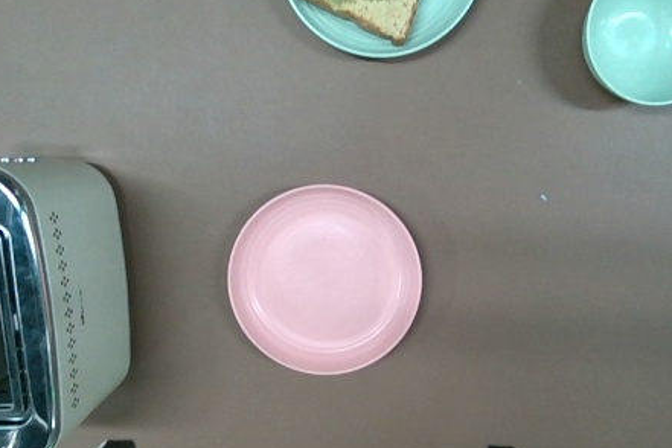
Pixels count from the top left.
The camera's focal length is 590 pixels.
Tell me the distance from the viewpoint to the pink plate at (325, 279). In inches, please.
24.5in.

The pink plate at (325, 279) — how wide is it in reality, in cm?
20.2cm.

